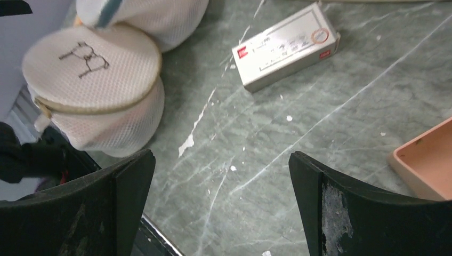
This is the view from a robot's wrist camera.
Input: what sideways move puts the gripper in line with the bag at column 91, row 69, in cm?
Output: 16.5 cm to the left
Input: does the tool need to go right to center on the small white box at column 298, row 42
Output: yes
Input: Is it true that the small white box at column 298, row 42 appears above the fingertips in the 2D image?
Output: yes
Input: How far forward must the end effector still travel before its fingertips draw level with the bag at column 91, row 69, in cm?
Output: around 15.3 cm
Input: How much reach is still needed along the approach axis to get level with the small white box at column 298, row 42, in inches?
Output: around 6.2 in
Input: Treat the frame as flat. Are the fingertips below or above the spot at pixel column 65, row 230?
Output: above
